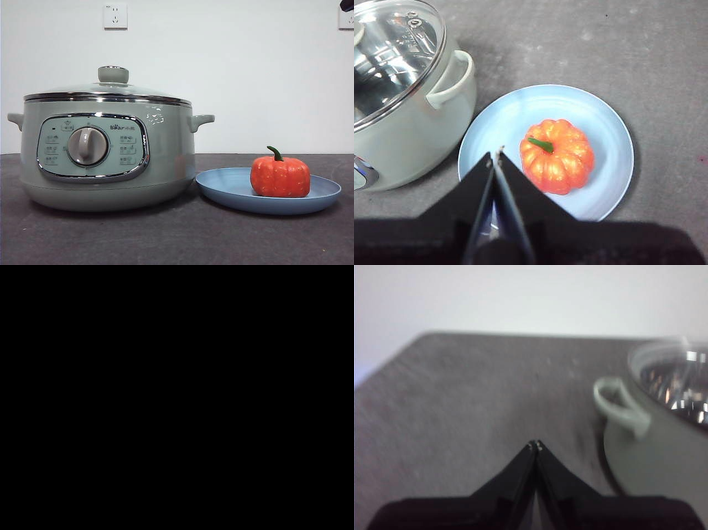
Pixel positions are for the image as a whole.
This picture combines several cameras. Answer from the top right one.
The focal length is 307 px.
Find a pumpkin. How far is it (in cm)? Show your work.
Pixel: (558, 155)
Endpoints: (540, 122), (570, 190)
Apparent span = sqrt((570 - 540)^2 + (190 - 122)^2) = 74 px
Physical span ≈ 7.7 cm
Depth = focal length * physical span / apparent span = 307 * 7.7 / 74 = 31.9 cm
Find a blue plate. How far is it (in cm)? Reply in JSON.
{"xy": [604, 119], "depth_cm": 37.2}
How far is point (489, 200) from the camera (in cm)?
10.8
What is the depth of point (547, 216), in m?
0.080
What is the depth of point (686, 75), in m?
0.395
